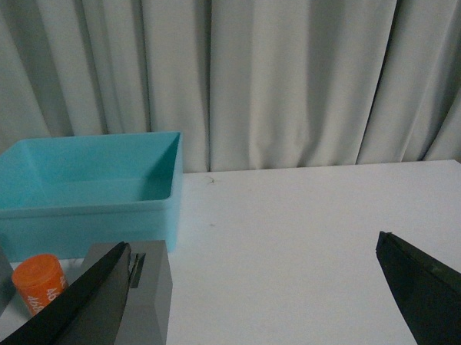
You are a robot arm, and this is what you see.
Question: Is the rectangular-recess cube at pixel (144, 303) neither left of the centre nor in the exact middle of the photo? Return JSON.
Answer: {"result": "no"}

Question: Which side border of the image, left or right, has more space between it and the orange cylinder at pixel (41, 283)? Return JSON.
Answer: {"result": "right"}

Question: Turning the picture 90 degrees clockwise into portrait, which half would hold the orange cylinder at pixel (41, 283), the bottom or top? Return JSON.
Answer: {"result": "top"}

